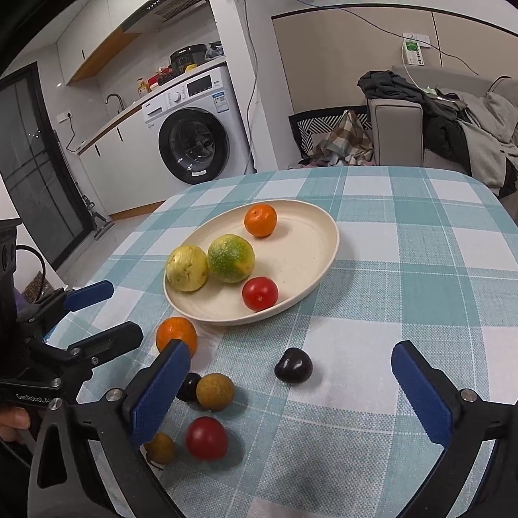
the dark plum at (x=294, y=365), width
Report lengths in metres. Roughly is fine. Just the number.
0.02
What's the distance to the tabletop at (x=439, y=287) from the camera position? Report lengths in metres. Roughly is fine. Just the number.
0.20
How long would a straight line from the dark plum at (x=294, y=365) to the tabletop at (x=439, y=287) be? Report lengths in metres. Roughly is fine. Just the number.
0.15
